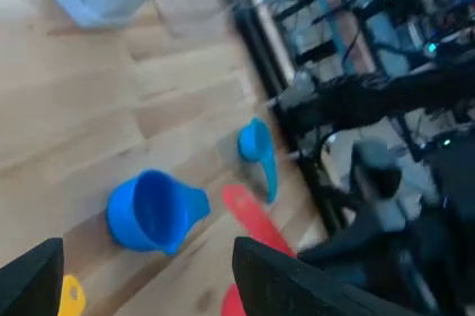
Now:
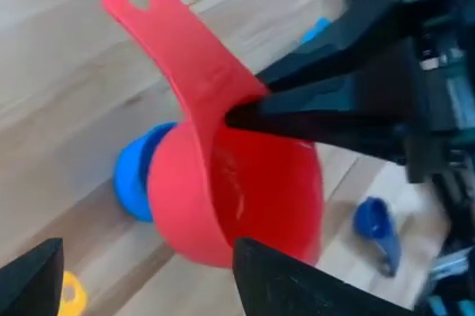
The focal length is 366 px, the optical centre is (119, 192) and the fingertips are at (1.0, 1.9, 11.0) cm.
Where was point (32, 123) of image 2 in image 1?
[49, 157]
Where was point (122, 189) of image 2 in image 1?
[115, 218]
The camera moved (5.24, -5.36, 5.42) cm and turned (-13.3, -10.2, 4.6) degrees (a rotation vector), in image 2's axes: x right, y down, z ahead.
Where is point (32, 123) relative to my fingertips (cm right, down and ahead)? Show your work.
Match in image 1: (49, 157)
Lens distortion: small
Corrected for the turn = (49, 157) rotated by (13.3, 10.2, -4.6) degrees = (107, 73)
Shift in x = 107 - 32 = 75 px
Pixels from centre = 107 - 119 = -12 px
Depth = (focal length * move right - pixels from centre * move ahead) / shift = (366 * 5.24 - (-12) * 5.42) / 75 = (1917.84 - (-65.04)) / 75 = 1982.88 / 75 = 26.4 cm
Right of the camera = (x - centre x) * depth / focal length = (32 - 119) * 26.4 / 366 = -6.3 cm
Down from the camera = (y - centre y) * depth / focal length = (123 - 192) * 26.4 / 366 = -5.0 cm
From the fingertips = (right, down, depth) - fingertips = (-6.3, -5.0, 26.4) - (1.0, 1.9, 11.0) = (-7.3, -6.9, 15.4) cm
Is that point where the fingertips would close? no
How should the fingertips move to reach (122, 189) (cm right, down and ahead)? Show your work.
Match in image 1: (115, 218)
Lens distortion: small
Corrected for the turn = (115, 218) rotated by (13.3, 10.2, -4.6) degrees = (180, 130)
Shift in y = 130 - 189 = -59 px
Pixels from centre = 130 - 192 = -62 px
Depth = (focal length * move down - pixels from centre * move ahead) / shift = (366 * (-5.36) - (-62) * 5.42) / (-59) = (-1961.76 - (-336.04)) / (-59) = -1625.72 / (-59) = 27.6 cm
Right of the camera = (x - centre x) * depth / focal length = (122 - 119) * 27.6 / 366 = 0.2 cm
Down from the camera = (y - centre y) * depth / focal length = (189 - 192) * 27.6 / 366 = -0.2 cm
From the fingertips = (right, down, depth) - fingertips = (0.2, -0.2, 27.6) - (1.0, 1.9, 11.0) = (-0.8, -2.1, 16.6) cm
Is that point where the fingertips would close? no
